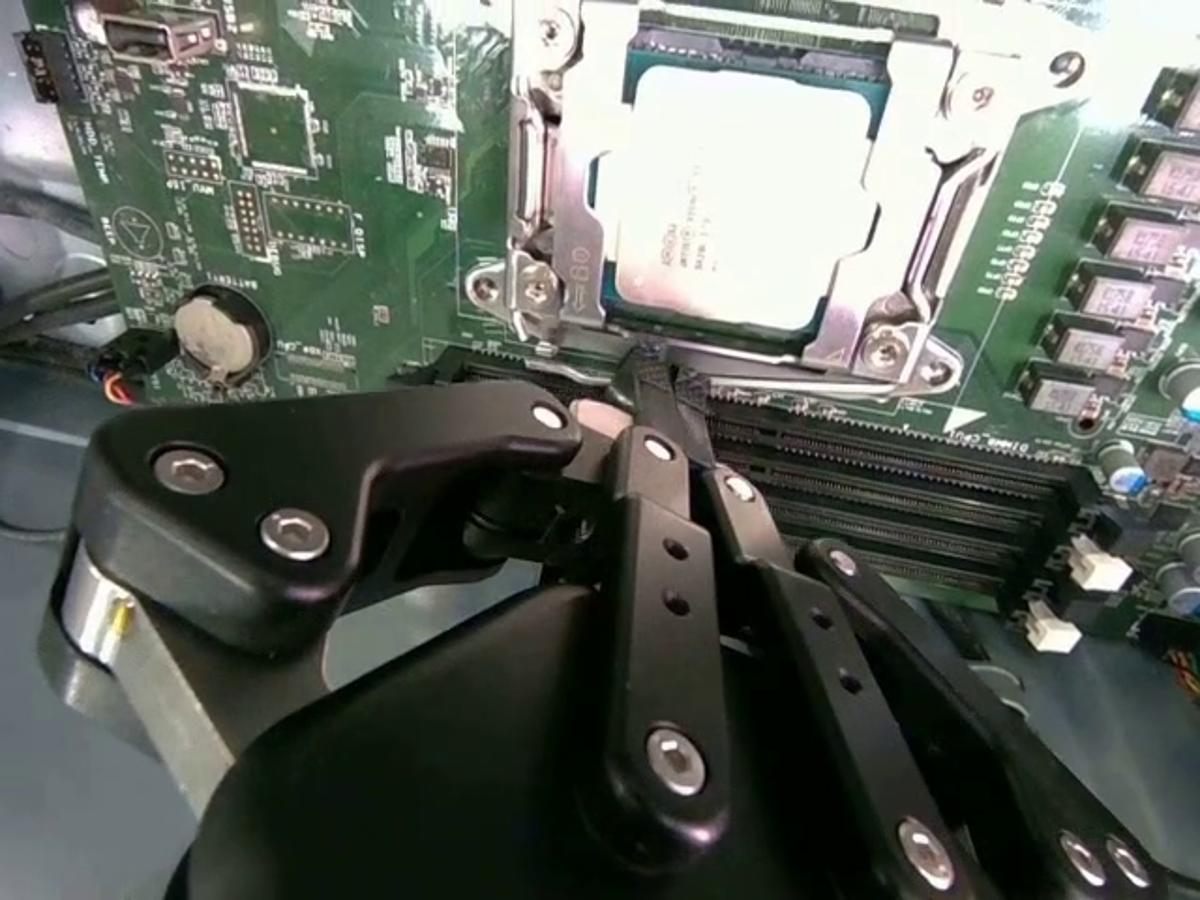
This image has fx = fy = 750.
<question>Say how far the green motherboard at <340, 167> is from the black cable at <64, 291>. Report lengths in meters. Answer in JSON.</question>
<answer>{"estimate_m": 0.101}</answer>
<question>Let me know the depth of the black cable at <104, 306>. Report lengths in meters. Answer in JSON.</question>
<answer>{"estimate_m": 0.196}</answer>
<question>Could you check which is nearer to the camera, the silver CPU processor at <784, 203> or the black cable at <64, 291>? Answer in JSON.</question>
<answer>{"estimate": "silver CPU processor"}</answer>
